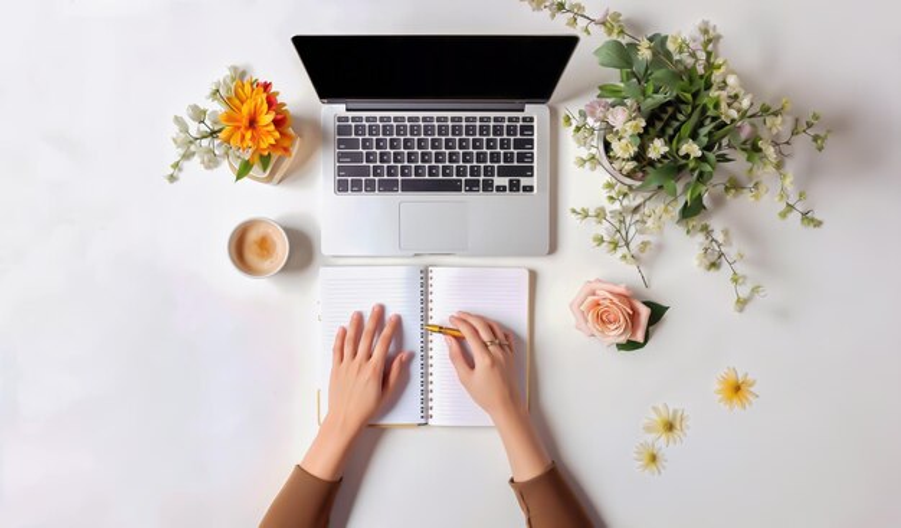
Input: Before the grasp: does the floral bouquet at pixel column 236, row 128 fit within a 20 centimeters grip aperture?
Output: yep
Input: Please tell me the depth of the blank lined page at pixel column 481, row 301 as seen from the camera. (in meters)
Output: 1.014 meters.
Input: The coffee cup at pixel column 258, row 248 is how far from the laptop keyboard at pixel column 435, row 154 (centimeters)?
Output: Somewhere around 27.4 centimeters.
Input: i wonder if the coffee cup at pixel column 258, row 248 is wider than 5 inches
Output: nope
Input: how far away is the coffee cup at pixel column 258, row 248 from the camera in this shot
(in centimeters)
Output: That's 99.9 centimeters.
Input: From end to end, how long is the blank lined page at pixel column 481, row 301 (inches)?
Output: I'd put the blank lined page at pixel column 481, row 301 at 8.9 inches.
